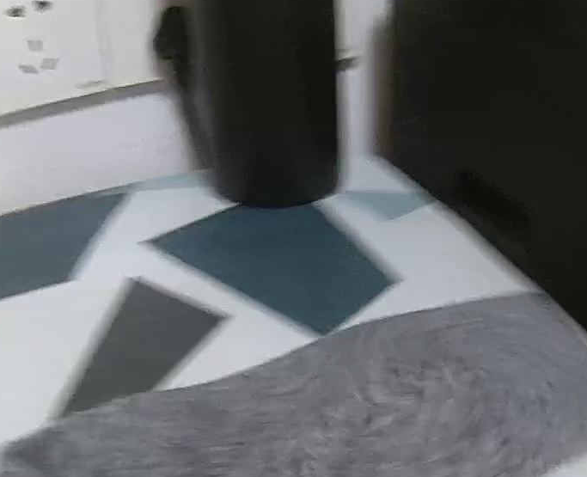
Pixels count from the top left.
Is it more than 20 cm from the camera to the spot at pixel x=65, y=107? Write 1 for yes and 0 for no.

1

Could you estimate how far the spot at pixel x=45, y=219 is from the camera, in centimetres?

44.2 cm.

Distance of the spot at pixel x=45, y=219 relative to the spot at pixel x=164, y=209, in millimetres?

91 mm.

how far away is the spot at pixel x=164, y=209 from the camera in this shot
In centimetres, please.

43.4 cm.

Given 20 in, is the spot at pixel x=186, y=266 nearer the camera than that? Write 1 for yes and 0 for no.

1

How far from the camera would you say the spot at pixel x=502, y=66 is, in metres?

0.304 m.

